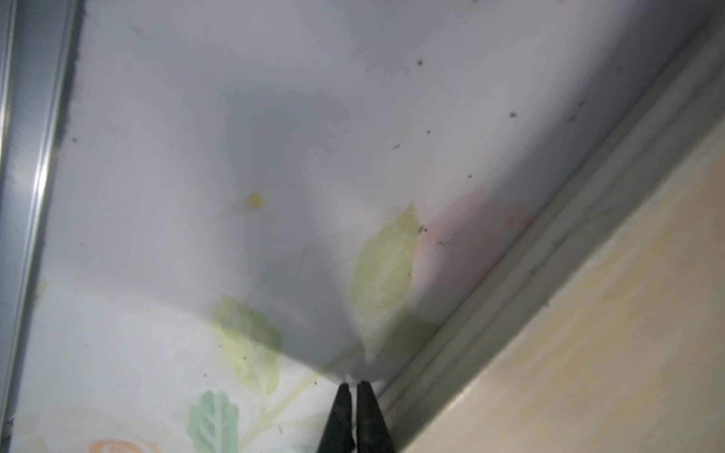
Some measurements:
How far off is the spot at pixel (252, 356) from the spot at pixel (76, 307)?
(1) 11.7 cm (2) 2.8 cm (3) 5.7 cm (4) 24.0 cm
(3) 5.7 cm
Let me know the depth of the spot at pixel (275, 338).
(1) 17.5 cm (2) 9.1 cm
(2) 9.1 cm
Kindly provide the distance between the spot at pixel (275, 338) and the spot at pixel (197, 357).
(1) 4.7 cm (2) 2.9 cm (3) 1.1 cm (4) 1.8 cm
(2) 2.9 cm
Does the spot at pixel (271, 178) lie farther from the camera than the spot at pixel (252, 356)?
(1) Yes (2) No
(2) No
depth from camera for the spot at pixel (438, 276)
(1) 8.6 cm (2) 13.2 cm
(1) 8.6 cm
